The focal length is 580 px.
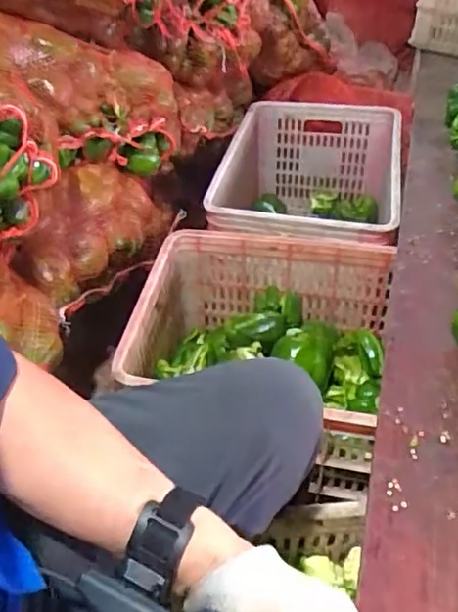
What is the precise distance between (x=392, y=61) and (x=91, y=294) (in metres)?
1.572

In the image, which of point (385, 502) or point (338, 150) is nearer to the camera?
point (385, 502)

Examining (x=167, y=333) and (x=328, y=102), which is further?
(x=328, y=102)

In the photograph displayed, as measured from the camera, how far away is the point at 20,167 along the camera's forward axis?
72.8 centimetres

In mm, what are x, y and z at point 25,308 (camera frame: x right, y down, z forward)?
(-303, 4, 852)

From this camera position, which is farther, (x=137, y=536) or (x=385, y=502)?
(x=385, y=502)

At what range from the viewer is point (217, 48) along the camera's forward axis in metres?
1.174

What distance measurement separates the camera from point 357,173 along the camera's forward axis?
4.693ft

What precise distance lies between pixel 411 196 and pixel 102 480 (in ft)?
2.503

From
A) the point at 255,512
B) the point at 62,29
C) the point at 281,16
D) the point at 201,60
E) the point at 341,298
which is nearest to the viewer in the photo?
the point at 255,512

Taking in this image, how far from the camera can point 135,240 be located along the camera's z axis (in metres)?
1.065

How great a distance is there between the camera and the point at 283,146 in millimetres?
1430

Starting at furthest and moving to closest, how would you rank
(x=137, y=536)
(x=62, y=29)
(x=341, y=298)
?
(x=341, y=298) → (x=62, y=29) → (x=137, y=536)

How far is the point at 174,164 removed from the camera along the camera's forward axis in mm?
1264

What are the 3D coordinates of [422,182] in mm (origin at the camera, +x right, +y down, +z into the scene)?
(325, -210, 1001)

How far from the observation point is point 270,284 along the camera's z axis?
106.2cm

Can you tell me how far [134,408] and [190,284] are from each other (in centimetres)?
57.1

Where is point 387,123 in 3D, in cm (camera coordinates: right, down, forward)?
(35.5, -41.2, 131.8)

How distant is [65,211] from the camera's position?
97.9cm

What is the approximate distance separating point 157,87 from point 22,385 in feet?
2.472

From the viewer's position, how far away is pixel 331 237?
38.97 inches

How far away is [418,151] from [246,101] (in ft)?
1.599

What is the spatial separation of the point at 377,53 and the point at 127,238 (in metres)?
1.451
